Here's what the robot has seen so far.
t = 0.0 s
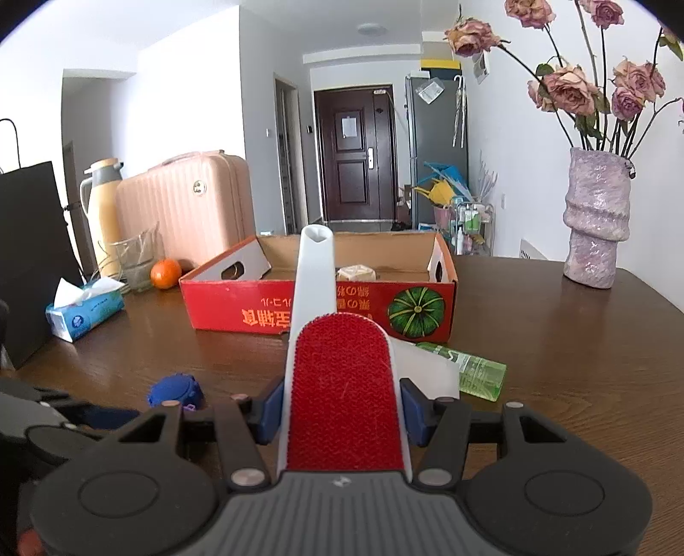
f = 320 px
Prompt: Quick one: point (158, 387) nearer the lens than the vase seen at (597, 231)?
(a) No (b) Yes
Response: (b)

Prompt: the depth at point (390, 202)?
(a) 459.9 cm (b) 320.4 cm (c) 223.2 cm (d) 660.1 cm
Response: (a)

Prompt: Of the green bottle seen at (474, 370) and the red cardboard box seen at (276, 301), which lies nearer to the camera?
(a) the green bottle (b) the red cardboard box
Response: (a)

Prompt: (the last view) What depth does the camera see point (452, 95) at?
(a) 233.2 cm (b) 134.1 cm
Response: (a)

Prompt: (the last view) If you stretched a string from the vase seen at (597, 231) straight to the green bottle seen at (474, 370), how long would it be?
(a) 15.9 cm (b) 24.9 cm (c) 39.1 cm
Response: (c)

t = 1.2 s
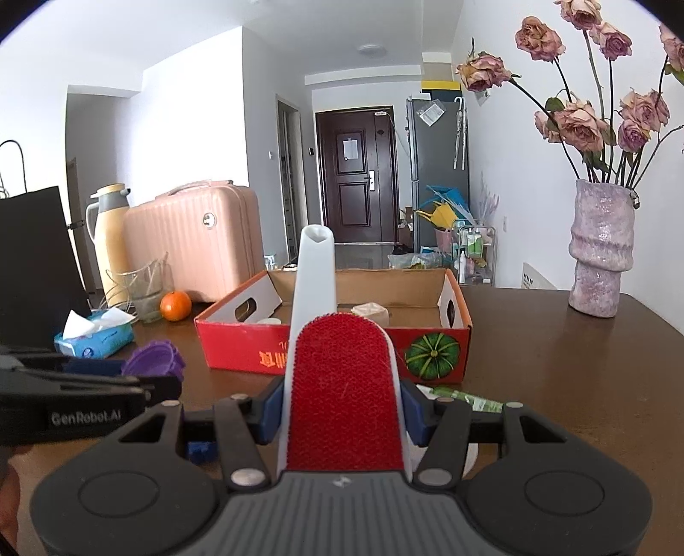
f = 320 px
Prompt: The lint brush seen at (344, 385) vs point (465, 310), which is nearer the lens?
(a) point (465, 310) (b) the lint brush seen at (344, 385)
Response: (b)

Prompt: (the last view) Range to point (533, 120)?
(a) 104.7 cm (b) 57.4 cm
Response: (a)

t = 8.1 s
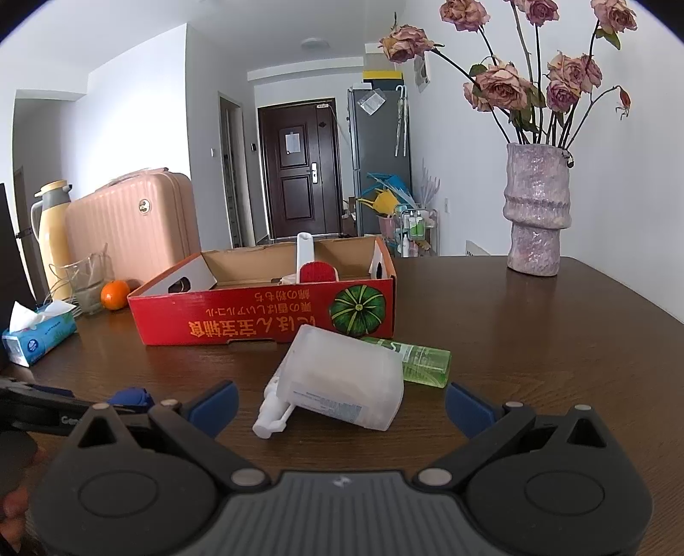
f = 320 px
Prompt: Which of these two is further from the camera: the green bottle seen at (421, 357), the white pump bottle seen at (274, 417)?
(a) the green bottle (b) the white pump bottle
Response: (a)

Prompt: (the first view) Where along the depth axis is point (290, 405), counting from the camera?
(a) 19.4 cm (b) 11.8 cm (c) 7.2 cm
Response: (b)

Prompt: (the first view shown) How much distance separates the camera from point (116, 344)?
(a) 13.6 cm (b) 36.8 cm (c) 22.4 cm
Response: (b)

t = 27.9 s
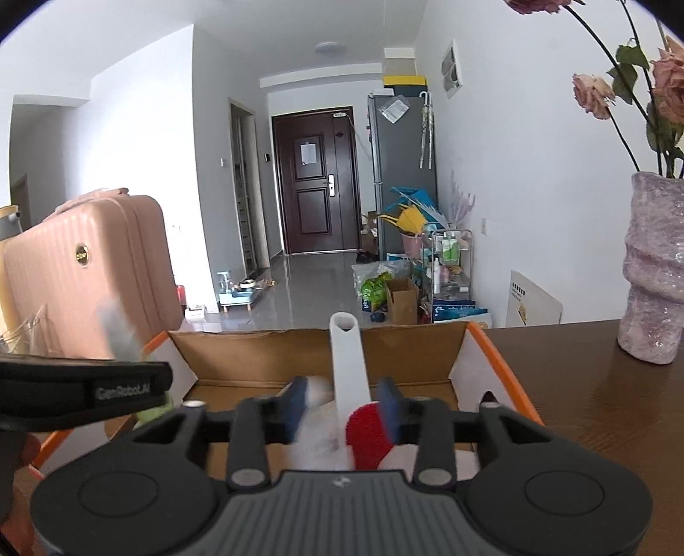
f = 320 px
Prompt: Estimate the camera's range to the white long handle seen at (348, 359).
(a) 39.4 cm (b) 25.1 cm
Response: (b)

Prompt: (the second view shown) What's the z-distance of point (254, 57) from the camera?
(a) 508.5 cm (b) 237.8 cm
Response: (b)

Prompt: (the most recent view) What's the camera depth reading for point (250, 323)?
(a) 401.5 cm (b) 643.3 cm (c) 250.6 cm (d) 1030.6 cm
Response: (c)

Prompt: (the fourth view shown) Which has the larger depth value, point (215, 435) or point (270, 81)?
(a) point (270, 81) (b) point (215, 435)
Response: (a)

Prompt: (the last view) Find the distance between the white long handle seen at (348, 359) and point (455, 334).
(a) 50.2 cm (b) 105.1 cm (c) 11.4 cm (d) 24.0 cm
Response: (c)

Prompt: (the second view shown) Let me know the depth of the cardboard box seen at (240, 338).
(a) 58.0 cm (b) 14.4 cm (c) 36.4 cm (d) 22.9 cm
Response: (c)

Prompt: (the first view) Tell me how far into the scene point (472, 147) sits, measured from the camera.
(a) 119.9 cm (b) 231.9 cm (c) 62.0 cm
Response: (b)

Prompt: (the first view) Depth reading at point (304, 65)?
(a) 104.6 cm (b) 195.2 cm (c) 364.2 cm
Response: (c)

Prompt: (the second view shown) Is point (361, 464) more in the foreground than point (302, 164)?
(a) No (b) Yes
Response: (b)

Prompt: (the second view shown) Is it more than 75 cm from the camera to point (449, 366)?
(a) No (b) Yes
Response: (a)

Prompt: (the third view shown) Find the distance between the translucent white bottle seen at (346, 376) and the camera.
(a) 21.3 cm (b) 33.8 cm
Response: (a)

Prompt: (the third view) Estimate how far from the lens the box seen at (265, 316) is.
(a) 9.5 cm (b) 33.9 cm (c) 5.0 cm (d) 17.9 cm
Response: (b)

